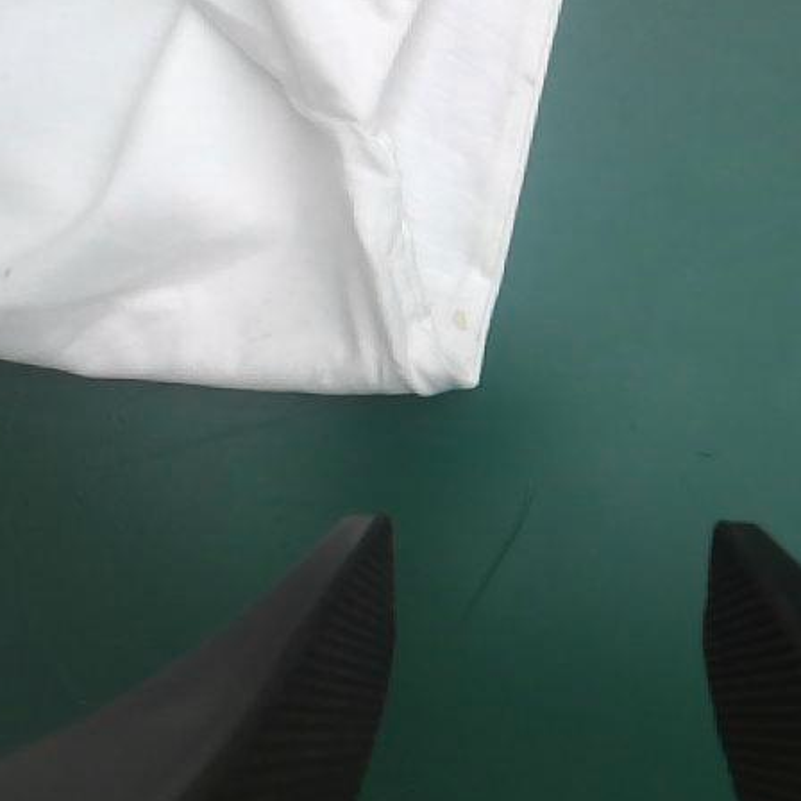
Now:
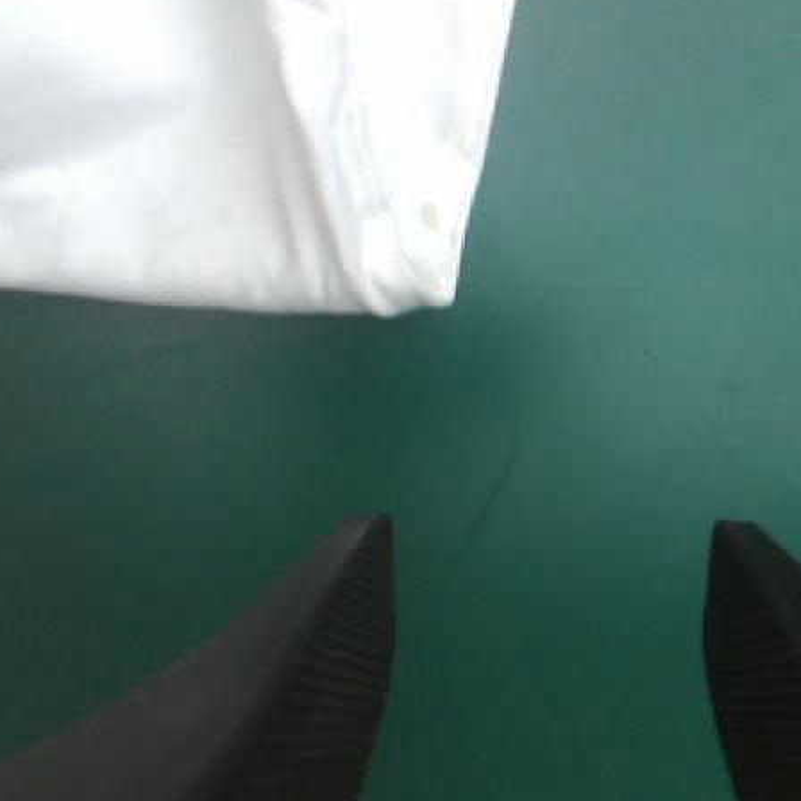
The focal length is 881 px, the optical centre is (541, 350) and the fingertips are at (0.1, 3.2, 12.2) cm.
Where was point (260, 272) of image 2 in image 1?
[329, 363]
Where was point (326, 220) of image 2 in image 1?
[382, 324]
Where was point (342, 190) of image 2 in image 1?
[395, 302]
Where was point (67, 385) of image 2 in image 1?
[173, 455]
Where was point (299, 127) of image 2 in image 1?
[364, 257]
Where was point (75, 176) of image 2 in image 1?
[191, 295]
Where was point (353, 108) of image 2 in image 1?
[405, 242]
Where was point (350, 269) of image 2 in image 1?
[399, 360]
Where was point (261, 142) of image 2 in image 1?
[334, 267]
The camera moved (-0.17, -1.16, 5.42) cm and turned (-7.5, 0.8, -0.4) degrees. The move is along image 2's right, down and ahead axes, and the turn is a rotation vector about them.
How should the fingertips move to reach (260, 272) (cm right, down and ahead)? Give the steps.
Same point in image 1: (329, 363)
Lens distortion: small
Corrected for the turn = (329, 363) rotated by (7.5, -0.8, 0.4) degrees = (315, 246)
Disparity in x = 315 − 260 = 55 px
Pixels from centre = 315 − 541 = -226 px
Depth = (focal length × move right − pixels from centre × move ahead) ÷ disparity = (881 × (-0.17) − (-226) × 5.42) ÷ 55 = (-149.77 − (-1224.92)) ÷ 55 = 1075.15 ÷ 55 = 19.5 cm
Right of the camera = (x − centre x) × depth ÷ focal length = (260 − 541) × 19.5 ÷ 881 = -6.2 cm
Down from the camera = (y − centre y) × depth ÷ focal length = (272 − 350) × 19.5 ÷ 881 = -1.7 cm
From the fingertips = (right, down, depth) − fingertips = (-6.2, -1.7, 19.5) − (0.1, 3.2, 12.2) = (-6.3, -4.9, 7.3) cm
Between the fingers? no
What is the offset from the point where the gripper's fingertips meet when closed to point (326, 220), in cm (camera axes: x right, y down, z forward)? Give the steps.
Same point in image 1: (382, 324)
Lens distortion: small
Corrected for the turn = (382, 324) rotated by (7.5, -0.8, 0.4) degrees = (368, 206)
Disparity in x = 368 − 326 = 42 px
Pixels from centre = 368 − 541 = -173 px
Depth = (focal length × move right − pixels from centre × move ahead) ÷ disparity = (881 × (-0.17) − (-173) × 5.42) ÷ 42 = (-149.77 − (-937.66)) ÷ 42 = 787.89 ÷ 42 = 18.8 cm
Right of the camera = (x − centre x) × depth ÷ focal length = (326 − 541) × 18.8 ÷ 881 = -4.6 cm
Down from the camera = (y − centre y) × depth ÷ focal length = (220 − 350) × 18.8 ÷ 881 = -2.8 cm
From the fingertips = (right, down, depth) − fingertips = (-4.6, -2.8, 18.8) − (0.1, 3.2, 12.2) = (-4.7, -6.0, 6.6) cm
Between the fingers? no
